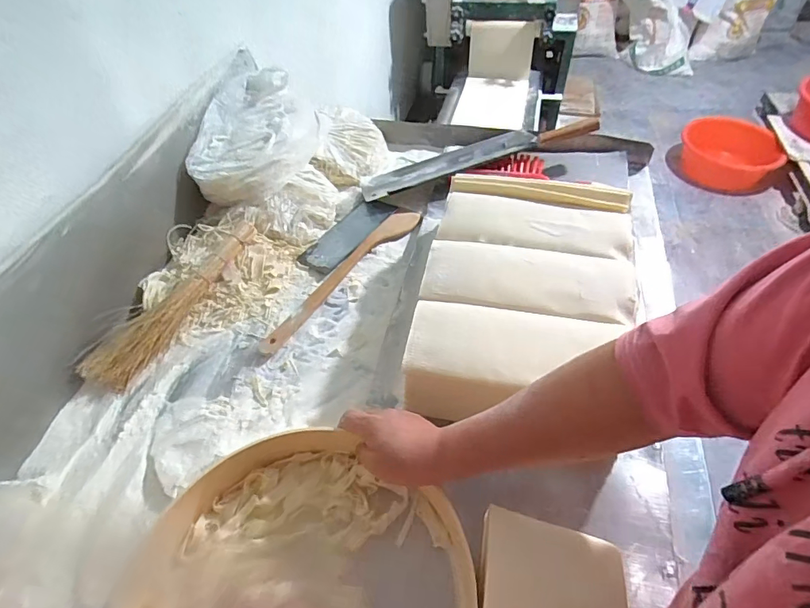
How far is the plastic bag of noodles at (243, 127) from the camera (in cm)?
82.5
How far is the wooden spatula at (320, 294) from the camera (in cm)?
73.7
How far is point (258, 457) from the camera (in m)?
0.368
